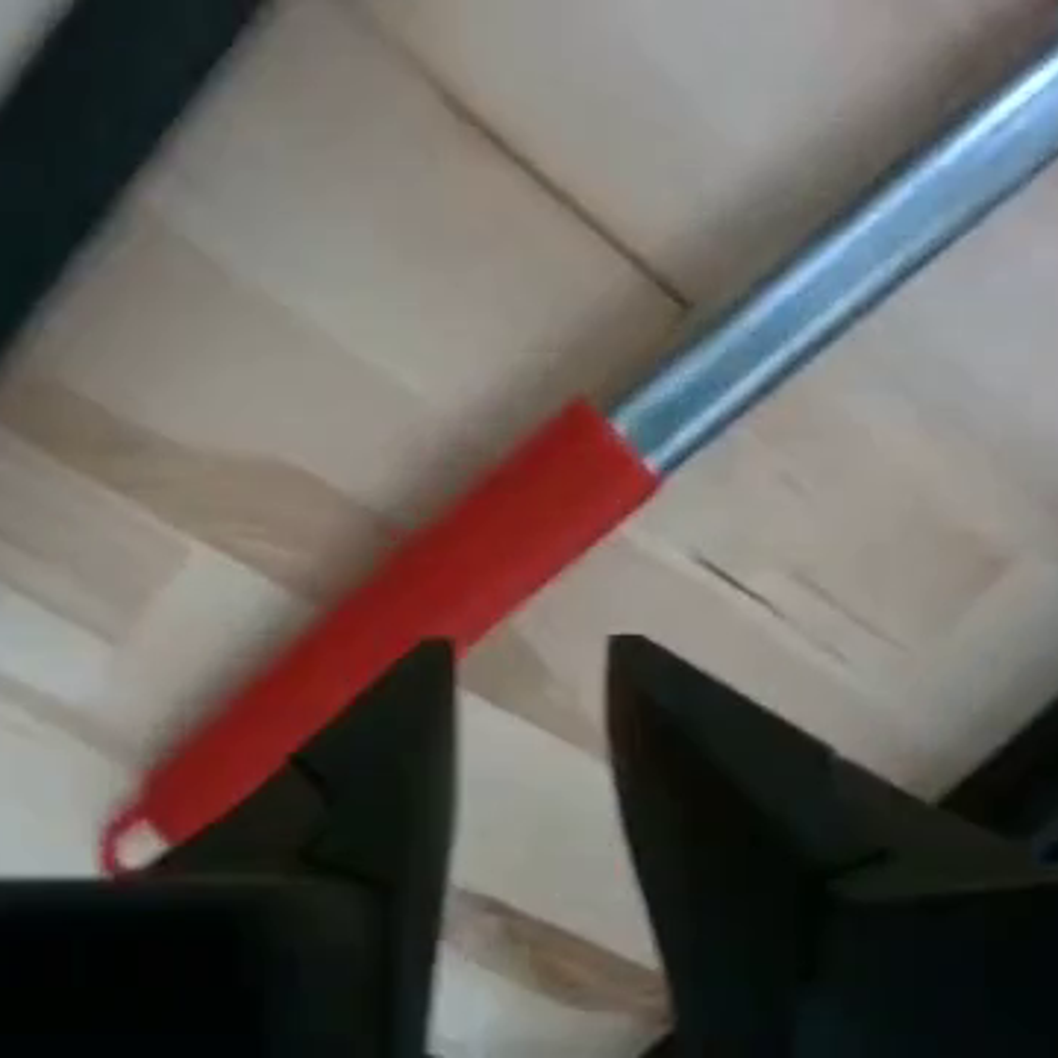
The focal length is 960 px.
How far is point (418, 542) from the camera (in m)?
0.171
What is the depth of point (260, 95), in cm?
13.6
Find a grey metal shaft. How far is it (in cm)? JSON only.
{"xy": [777, 312], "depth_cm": 15.3}
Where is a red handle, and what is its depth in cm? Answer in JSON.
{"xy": [568, 486], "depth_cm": 16.0}
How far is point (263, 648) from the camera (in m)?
0.180
